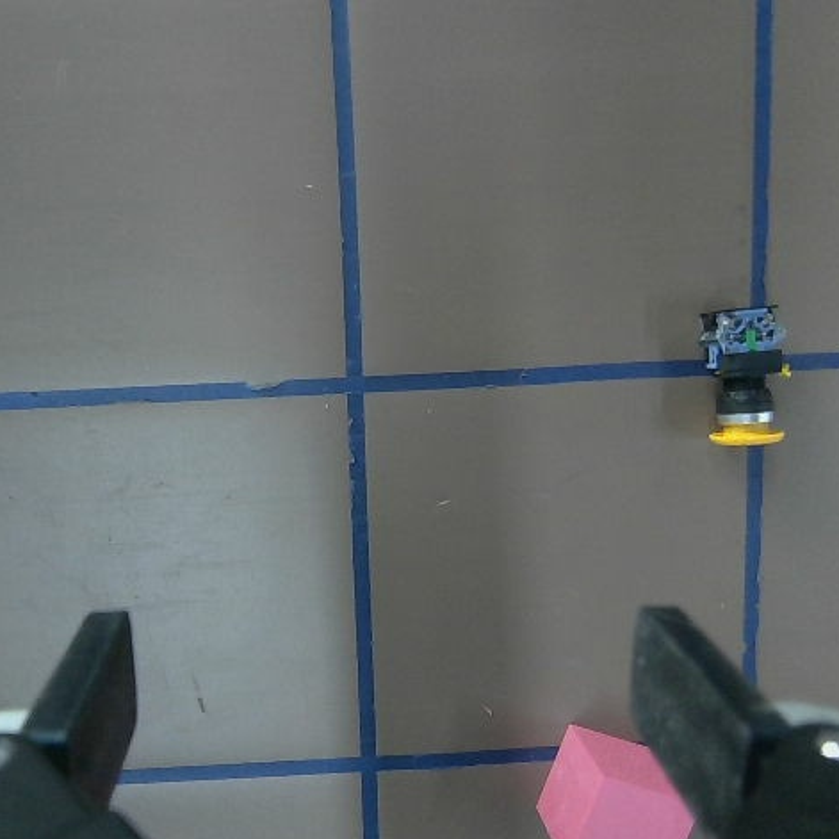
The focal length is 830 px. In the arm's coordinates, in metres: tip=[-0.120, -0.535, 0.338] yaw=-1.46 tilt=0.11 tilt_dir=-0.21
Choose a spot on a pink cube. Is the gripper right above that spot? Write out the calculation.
Pink cube: pixel (611, 802)
Where the gripper would land: (335, 434)
Offset right in the picture ≈ 0.147 m
Offset up in the picture ≈ -0.199 m
Picture right, in the arm's axes = (cos(yaw), sin(yaw)) = (cos(-1.46), sin(-1.46)) = (0.111, -0.994)
Picture up, in the arm's axes = (-sin(yaw), cos(yaw)) = (0.994, 0.111)
Move = offset right * picture right + offset up * picture up = 0.147 * (0.111, -0.994) + (-0.199) * (0.994, 0.111) = (-0.181, -0.168) m
Goal = tip + move = (-0.120, -0.535) + (-0.181, -0.168) = (-0.301, -0.703) m
Length of the move = sqrt((-0.181)^2 + (-0.168)^2) = 0.247 m
Lined up (within 0.02 m)? 0.247 >= 0.02, so no
